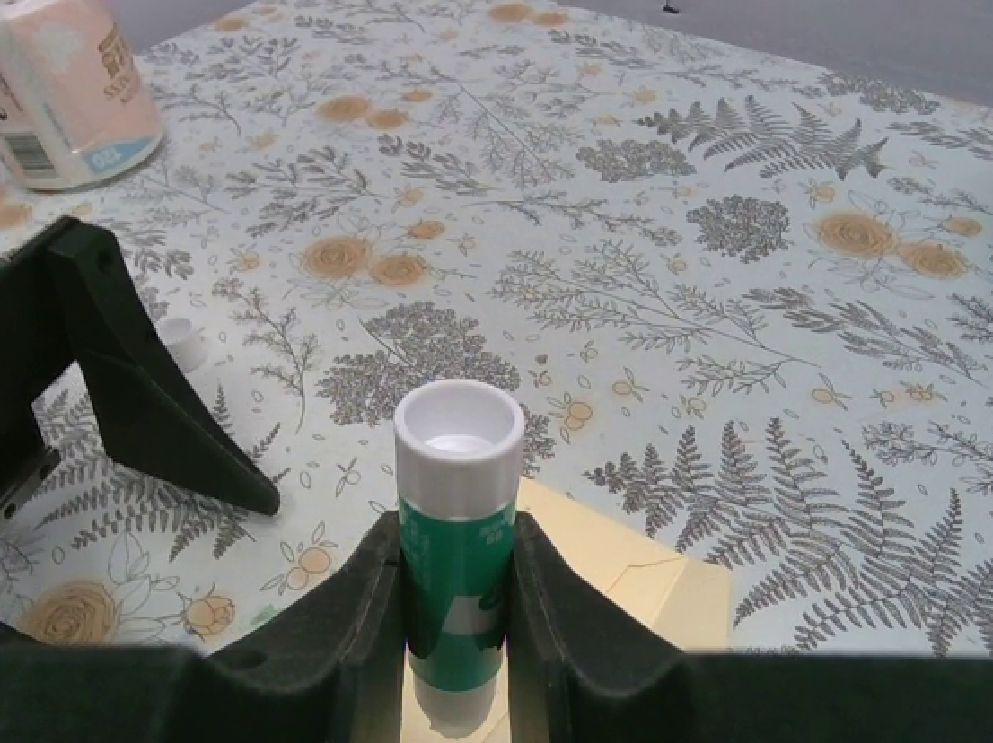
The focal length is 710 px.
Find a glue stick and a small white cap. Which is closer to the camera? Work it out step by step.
Glue stick: at (458, 429), depth ≈ 11.0 cm
Small white cap: at (184, 340), depth ≈ 35.3 cm
Depths: 11.0 < 35.3
Answer: glue stick
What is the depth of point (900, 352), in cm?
32.6
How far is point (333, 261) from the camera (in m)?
0.403
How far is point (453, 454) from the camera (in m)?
0.102
